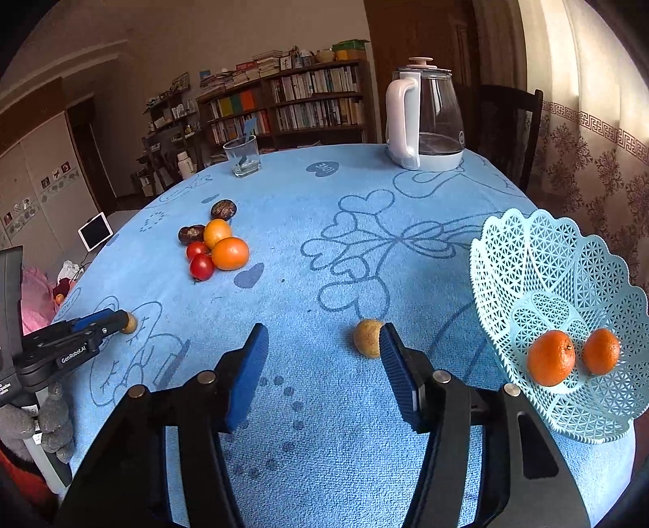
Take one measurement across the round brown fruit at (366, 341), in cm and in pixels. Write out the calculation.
Real size ≈ 2.5 cm
Edge pixels: (365, 356), (368, 319)
Size in the image = √((368 − 365)² + (356 − 319)²) = 37 px
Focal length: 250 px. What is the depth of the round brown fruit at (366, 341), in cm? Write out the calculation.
Depth = focal length × real size ÷ size in the image = 250 × 2.5 ÷ 37 = 16.9 cm
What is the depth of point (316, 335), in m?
0.18
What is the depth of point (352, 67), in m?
1.34
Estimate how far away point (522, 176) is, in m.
0.80
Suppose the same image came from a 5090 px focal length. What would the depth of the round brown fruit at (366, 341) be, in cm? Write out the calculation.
Depth = focal length × real size ÷ size in the image = 5090 × 2.5 ÷ 37 = 343.9 cm
